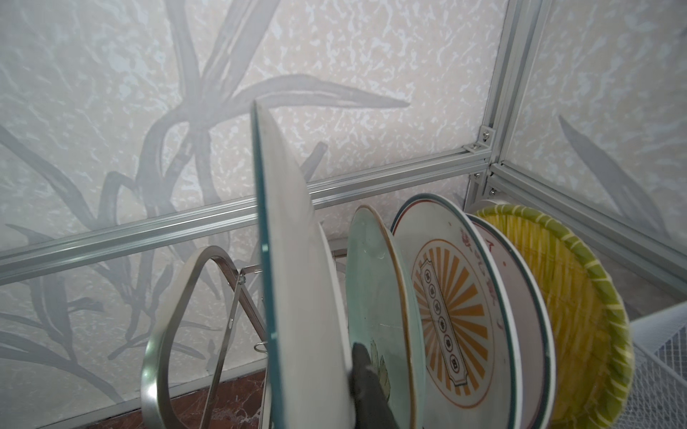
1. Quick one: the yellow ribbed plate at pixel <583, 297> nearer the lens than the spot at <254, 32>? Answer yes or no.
yes
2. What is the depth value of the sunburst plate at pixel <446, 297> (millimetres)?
approximately 207 millimetres
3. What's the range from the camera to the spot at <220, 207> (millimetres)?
approximately 351 millimetres
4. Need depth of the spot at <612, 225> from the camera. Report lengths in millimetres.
approximately 261 millimetres
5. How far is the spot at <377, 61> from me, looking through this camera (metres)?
approximately 0.313 metres
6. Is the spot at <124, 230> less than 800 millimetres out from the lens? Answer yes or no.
yes
